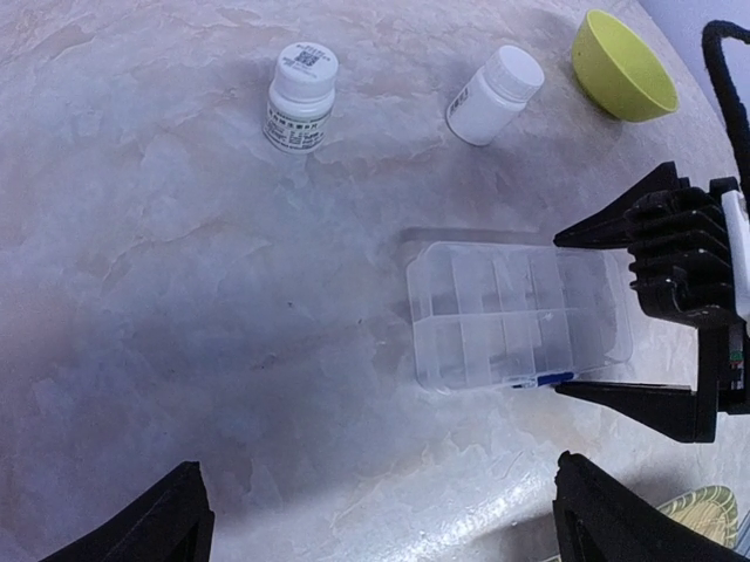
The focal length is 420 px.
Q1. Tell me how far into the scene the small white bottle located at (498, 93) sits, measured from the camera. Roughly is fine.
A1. about 191 mm

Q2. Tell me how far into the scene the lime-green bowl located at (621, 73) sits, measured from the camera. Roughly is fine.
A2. about 242 mm

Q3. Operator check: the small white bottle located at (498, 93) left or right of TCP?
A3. right

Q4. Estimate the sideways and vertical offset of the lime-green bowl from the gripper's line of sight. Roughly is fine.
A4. 182 mm right / 120 mm up

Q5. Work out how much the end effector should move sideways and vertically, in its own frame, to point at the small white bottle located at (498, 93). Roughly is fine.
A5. 62 mm right / 90 mm up

